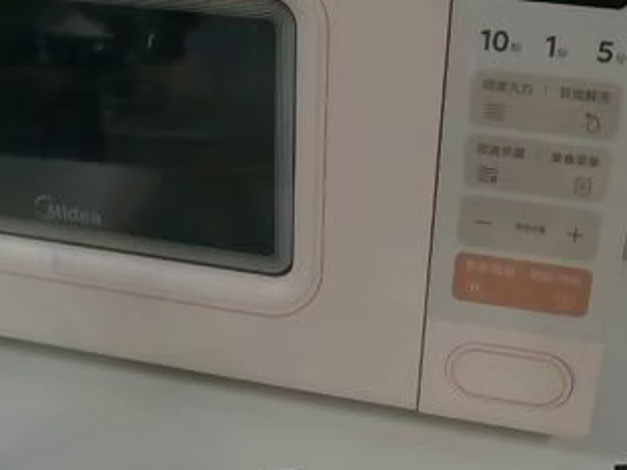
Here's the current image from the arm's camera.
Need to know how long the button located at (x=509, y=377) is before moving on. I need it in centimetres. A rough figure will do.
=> 6
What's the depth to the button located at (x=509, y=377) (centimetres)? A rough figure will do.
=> 36
